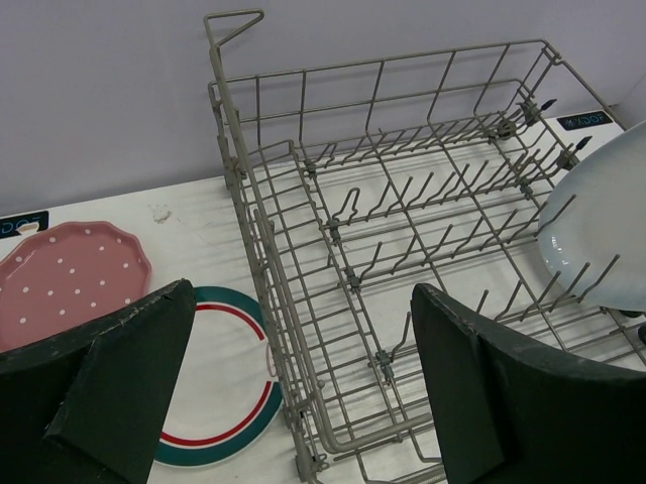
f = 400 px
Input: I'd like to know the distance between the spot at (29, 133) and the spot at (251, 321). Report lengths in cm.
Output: 34.1
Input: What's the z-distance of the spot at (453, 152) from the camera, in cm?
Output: 65.1
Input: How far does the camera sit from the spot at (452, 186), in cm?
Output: 61.3
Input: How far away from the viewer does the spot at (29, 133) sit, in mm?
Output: 458
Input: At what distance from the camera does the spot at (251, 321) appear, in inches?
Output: 19.1
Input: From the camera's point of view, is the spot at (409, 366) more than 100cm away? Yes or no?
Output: no
